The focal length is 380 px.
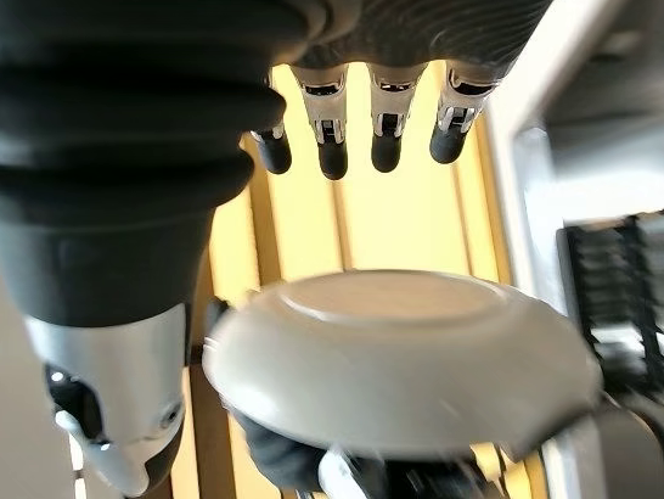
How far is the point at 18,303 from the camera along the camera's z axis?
62 millimetres

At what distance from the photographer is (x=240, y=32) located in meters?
0.055

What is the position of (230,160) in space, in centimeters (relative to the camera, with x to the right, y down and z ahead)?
(-1.7, -1.5, 6.4)

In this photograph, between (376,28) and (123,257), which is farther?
(376,28)

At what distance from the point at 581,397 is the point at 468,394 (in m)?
0.039

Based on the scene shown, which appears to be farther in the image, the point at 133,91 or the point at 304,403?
the point at 304,403

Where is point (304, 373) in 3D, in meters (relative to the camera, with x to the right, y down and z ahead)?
(-0.009, 0.039, 0.120)

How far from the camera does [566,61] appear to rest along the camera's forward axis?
32.8 centimetres

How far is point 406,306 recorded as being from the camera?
5.53 inches

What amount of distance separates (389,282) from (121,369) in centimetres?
11.6

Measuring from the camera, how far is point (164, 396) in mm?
81

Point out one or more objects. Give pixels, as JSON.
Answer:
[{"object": "plate", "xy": [401, 365]}]

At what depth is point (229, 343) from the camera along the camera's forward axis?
5.52 inches

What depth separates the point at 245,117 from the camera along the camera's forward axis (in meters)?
0.063

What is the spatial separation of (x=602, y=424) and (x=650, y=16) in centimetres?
31.0

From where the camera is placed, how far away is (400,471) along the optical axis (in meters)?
0.132

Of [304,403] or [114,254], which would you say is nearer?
[114,254]

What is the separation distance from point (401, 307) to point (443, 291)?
2.5cm
